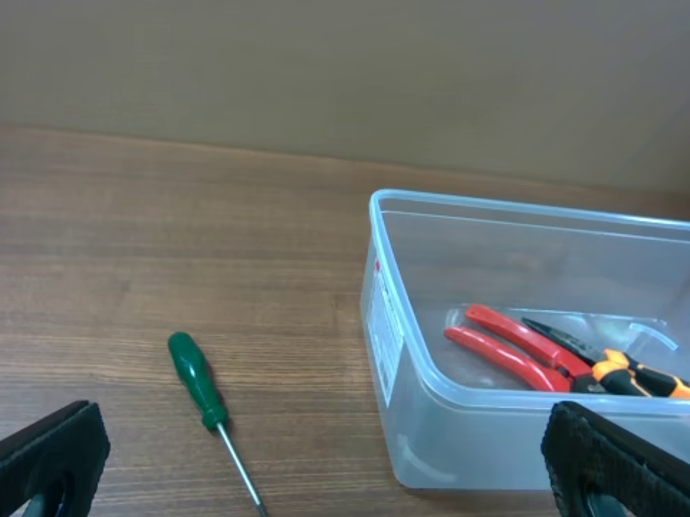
the pliers at pixel x=552, y=371 forward offset from fingertips along the gripper's pointing direction - 186mm.
the green screwdriver fingertip range - 210mm.
L/R of the pliers at pixel x=552, y=371 w.r.t. gripper - Right.
sideways move to the container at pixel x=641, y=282 - 270mm to the right.
end effector advance needed to reach the container - 282mm.
